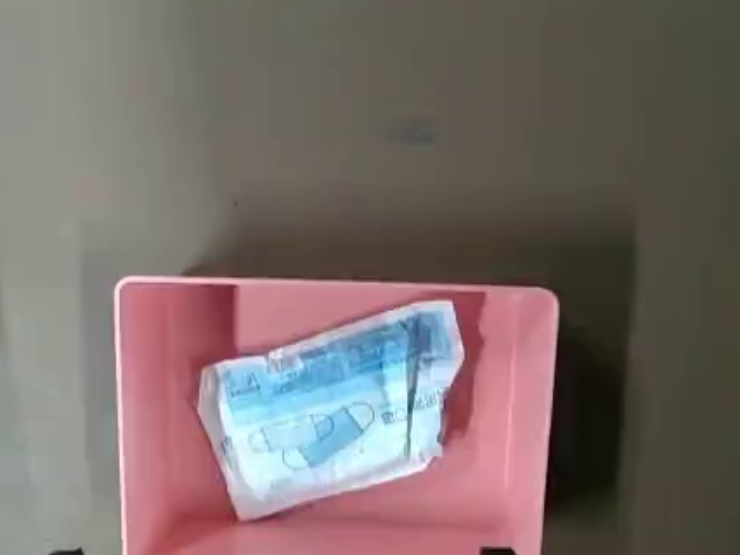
Q1. i need the depth for point column 463, row 75
(1) 228 centimetres (2) 113 centimetres (3) 56 centimetres
A1. 3

Q2. how far between point column 640, row 13 and point column 463, row 75
(1) 14 centimetres (2) 29 centimetres (3) 58 centimetres
A2. 1

Q3. Point column 640, row 13: more than 30 centimetres from the lens or not?
(1) Yes (2) No
A3. 1

